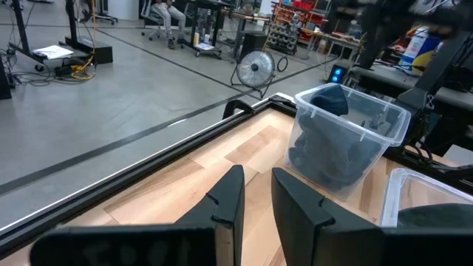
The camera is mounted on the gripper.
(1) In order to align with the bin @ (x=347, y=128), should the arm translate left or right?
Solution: right
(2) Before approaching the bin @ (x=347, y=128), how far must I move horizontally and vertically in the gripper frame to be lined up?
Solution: right 6.2 in and down 2.4 in
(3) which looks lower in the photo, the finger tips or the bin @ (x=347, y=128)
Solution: the finger tips
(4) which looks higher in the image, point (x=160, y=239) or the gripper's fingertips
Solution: the gripper's fingertips
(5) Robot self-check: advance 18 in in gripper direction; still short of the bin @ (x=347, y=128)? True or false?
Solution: false
